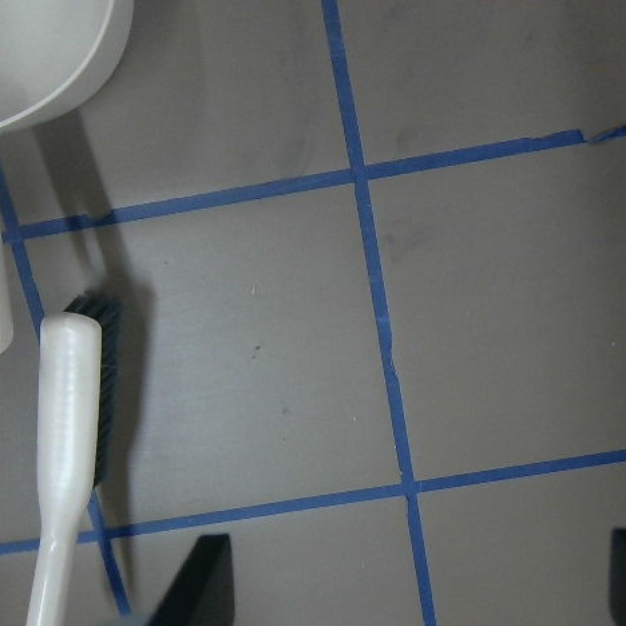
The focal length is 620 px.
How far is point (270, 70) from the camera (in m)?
0.41
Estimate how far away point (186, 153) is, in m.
0.42
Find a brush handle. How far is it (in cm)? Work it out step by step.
Location: (68, 380)
Edge pixels: (38, 476), (93, 479)
Size in pixels = √((93 - 38)² + (479 - 476)²) = 55 px
Physical size ≈ 3.5 cm
Depth = focal length × physical size / size in pixels = 620 × 3.5 / 55 = 39.5 cm
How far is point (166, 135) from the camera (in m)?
0.42
